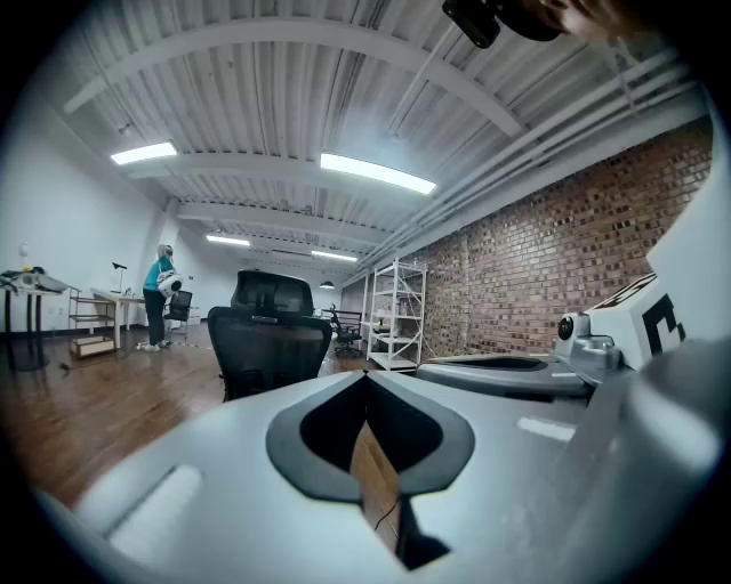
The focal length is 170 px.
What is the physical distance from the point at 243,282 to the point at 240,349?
0.29 metres

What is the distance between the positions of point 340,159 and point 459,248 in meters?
2.00

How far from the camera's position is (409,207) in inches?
99.90

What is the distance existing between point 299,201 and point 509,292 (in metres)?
3.69

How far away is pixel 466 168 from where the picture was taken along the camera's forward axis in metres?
1.86

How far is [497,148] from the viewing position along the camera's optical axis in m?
1.41

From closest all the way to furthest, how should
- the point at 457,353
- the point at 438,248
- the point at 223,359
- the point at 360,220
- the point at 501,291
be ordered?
the point at 223,359 < the point at 501,291 < the point at 457,353 < the point at 438,248 < the point at 360,220

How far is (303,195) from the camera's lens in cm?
288.7

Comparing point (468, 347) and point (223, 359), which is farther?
point (468, 347)

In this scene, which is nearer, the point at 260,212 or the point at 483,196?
the point at 483,196

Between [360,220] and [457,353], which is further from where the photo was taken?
[360,220]

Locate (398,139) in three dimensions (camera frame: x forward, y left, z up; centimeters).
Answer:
(163.8, -37.1, 174.4)

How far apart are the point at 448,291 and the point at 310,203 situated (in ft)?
9.92

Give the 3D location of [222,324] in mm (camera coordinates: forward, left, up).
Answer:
(575, 586, -149)

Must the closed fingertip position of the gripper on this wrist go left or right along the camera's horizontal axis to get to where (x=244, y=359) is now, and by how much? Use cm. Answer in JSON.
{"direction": "left", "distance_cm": 53.8}

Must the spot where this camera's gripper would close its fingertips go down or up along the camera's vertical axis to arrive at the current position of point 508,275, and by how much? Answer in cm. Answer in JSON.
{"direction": "up", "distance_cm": 19.2}

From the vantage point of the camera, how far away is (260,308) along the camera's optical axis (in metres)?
0.58

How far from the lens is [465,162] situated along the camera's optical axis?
5.796ft

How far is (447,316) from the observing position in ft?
8.05

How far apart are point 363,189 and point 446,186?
4.167ft

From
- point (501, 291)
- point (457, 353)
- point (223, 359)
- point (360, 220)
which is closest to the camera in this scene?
point (223, 359)

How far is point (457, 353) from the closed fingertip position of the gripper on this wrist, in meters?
2.53

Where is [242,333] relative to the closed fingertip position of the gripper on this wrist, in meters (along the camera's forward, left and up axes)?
(0.497, 0.514, -0.134)

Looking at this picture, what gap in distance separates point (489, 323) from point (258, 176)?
11.626ft

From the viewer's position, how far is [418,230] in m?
3.07

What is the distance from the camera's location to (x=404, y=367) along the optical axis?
278.7 centimetres

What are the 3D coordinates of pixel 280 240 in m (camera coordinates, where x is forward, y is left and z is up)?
(5.142, 2.777, 1.554)
